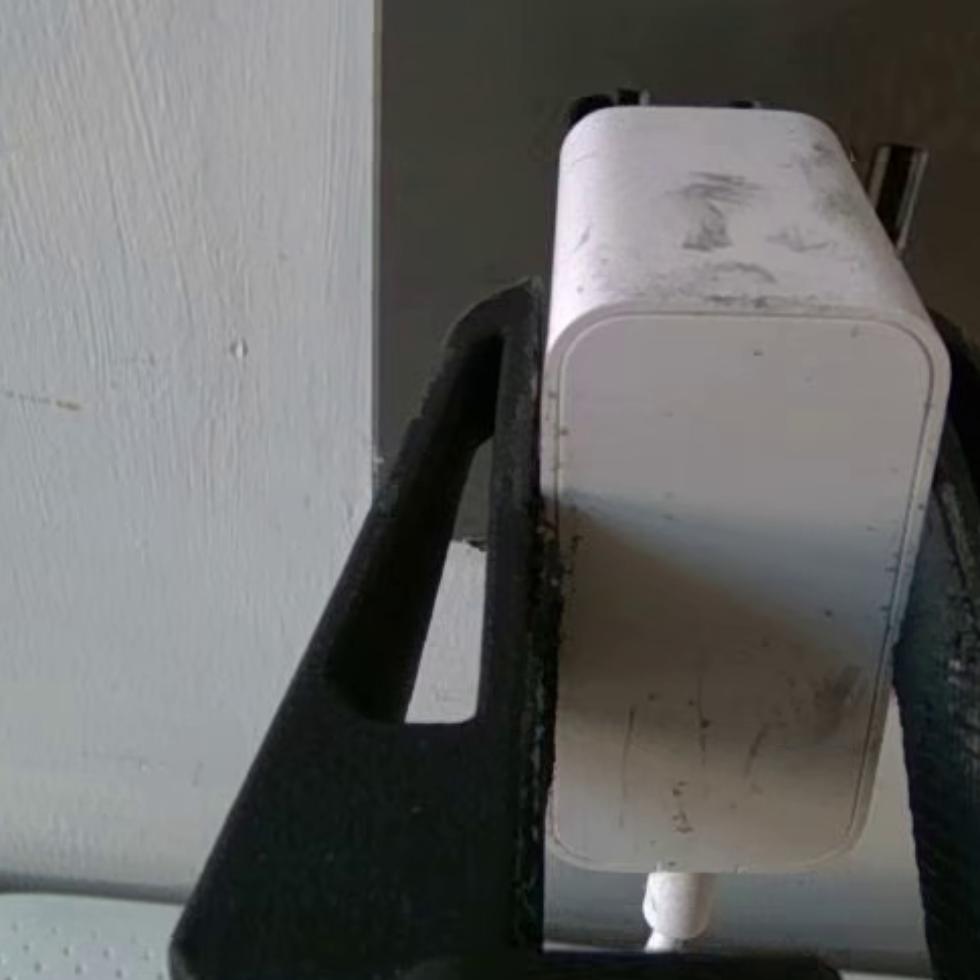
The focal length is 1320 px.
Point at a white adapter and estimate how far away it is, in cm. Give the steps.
Position in the image: (748, 364)
Opposite edges: (542, 487), (928, 496)
Span in the image = sqrt((928 - 542)^2 + (496 - 487)^2) = 386 px
Actual span ≈ 2.9 cm
Depth = focal length * actual span / span in the image = 1320 * 2.9 / 386 = 9.9 cm
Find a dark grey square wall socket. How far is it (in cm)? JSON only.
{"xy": [972, 61], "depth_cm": 14.6}
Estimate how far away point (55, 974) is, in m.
0.198
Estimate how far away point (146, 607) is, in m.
0.207
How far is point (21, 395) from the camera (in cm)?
18.6
